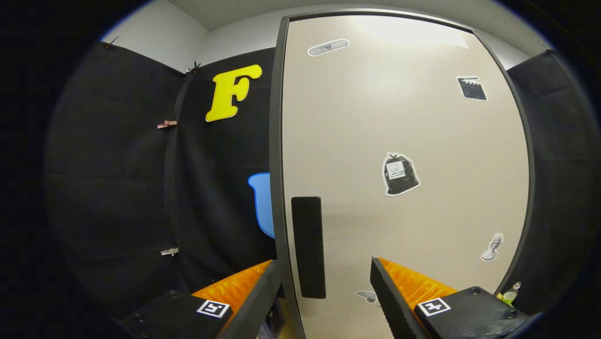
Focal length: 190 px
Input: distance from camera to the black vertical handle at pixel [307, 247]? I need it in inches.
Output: The camera is 8.1 inches from the black vertical handle at pixel [307, 247].
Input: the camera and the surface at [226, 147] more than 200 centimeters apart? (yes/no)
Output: No
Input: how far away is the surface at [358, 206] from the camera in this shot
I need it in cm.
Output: About 19.1 centimeters.
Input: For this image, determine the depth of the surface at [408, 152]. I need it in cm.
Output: It's about 17.7 centimeters away.
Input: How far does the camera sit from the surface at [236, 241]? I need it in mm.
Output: The depth is 740 millimeters.
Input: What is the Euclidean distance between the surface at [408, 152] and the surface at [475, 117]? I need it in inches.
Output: About 4.2 inches, straight-line.
